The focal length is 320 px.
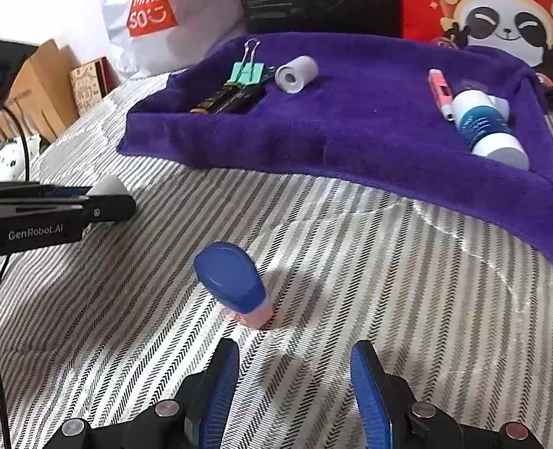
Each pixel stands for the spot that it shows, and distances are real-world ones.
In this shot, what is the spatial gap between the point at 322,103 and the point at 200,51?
0.834 feet

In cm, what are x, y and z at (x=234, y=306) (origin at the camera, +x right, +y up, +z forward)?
(-1.7, -3.2, 12.3)

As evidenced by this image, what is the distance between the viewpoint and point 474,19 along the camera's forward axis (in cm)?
24.0

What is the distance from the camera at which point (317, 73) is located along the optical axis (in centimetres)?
31.1

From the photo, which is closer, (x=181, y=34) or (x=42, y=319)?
(x=42, y=319)

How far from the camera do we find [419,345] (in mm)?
124

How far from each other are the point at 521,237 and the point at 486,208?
0.028 metres

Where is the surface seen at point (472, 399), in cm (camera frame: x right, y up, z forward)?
(8.3, -7.1, 10.2)

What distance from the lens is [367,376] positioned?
0.288 feet

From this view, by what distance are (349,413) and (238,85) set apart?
30.1cm

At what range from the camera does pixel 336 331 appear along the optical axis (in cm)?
13.7

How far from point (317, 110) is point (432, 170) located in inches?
5.16

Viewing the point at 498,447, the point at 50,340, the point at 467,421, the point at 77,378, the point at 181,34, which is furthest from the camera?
the point at 181,34

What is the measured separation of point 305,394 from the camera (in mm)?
120

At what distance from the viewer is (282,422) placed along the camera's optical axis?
0.368ft

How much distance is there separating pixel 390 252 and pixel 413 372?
0.064 metres

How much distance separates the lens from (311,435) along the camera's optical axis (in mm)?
107

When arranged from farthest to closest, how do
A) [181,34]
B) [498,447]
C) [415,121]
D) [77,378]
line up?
[181,34] > [415,121] > [77,378] > [498,447]

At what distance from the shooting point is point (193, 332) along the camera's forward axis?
0.489 ft

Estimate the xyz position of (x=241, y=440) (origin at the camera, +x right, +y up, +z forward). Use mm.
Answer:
(-16, -87, 109)

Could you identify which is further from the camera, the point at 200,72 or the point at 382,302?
the point at 200,72

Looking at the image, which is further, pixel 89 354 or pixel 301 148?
pixel 301 148

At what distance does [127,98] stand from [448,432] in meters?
0.501
